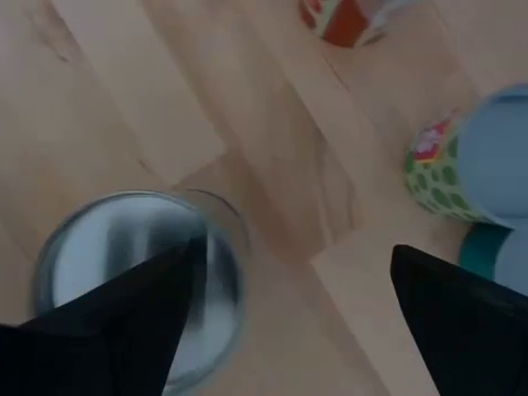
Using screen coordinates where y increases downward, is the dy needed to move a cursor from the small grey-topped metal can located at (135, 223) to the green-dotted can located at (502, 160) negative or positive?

Negative

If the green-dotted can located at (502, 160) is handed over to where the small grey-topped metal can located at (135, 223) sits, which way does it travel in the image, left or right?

Left

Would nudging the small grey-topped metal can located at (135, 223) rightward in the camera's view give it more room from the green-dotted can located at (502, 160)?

No

